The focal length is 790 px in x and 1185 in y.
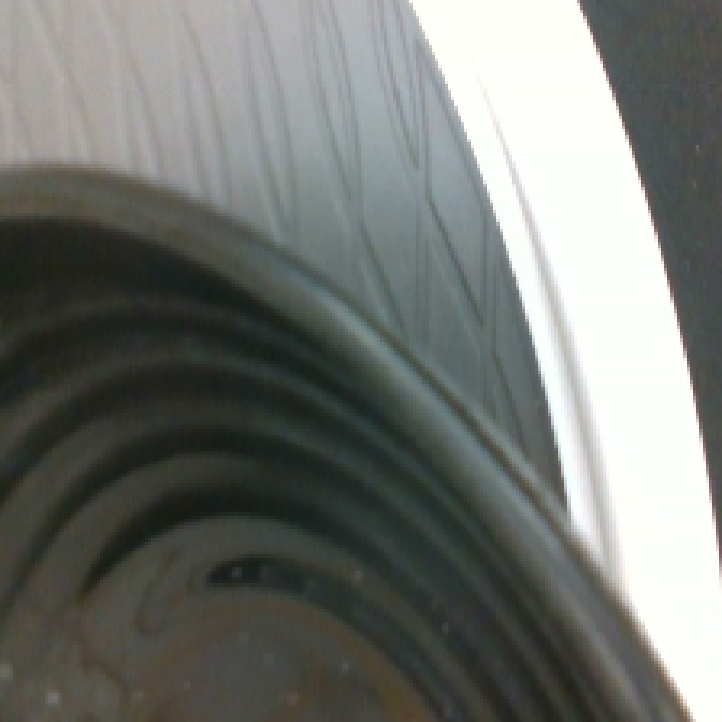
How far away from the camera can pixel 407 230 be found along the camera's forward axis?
108 mm

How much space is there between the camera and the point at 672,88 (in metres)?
0.269

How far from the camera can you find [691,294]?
0.269 m

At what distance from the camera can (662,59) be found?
0.270 metres

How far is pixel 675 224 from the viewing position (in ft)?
0.884

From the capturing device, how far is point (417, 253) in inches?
4.25
